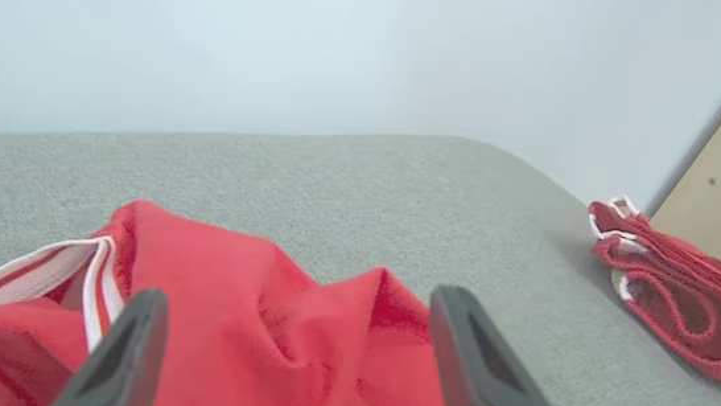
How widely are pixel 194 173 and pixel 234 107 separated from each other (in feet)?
0.88

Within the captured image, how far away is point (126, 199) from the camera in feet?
1.12

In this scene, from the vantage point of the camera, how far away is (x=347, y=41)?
685mm

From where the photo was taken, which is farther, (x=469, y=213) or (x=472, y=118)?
(x=472, y=118)

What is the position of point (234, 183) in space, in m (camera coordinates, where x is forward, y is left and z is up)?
(0.396, 0.078, 0.012)

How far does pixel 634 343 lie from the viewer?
0.41 m

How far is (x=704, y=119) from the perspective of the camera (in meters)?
1.23

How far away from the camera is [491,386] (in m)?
0.08

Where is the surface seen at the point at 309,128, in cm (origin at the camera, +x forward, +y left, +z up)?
(72.0, 5.6, 8.0)

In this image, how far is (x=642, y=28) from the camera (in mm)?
959

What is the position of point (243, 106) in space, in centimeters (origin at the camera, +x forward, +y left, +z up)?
(65.4, 11.8, 9.7)

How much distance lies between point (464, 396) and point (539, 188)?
0.55 m

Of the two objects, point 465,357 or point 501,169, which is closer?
point 465,357

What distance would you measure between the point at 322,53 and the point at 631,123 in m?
0.64

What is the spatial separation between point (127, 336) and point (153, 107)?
0.54 meters

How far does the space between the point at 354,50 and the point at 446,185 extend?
248mm

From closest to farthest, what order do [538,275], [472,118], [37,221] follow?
[37,221] < [538,275] < [472,118]

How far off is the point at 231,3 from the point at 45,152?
0.28m

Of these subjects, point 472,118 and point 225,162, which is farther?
point 472,118

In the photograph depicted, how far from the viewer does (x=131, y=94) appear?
1.892 ft

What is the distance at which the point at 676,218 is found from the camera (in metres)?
1.31

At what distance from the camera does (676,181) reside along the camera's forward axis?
1317mm

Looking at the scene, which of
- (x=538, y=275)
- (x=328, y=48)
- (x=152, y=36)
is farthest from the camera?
(x=328, y=48)
